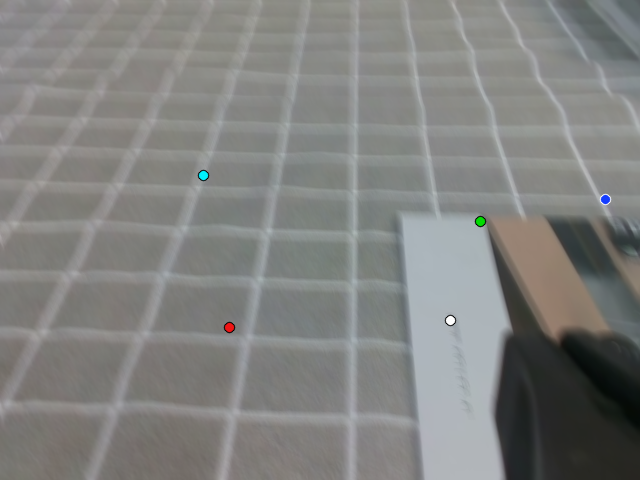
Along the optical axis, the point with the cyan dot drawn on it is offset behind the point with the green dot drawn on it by 5.6cm.
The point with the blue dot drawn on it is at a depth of 33.3cm.
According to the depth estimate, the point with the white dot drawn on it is 27.1cm from the camera.
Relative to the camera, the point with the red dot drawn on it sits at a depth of 28.1cm.
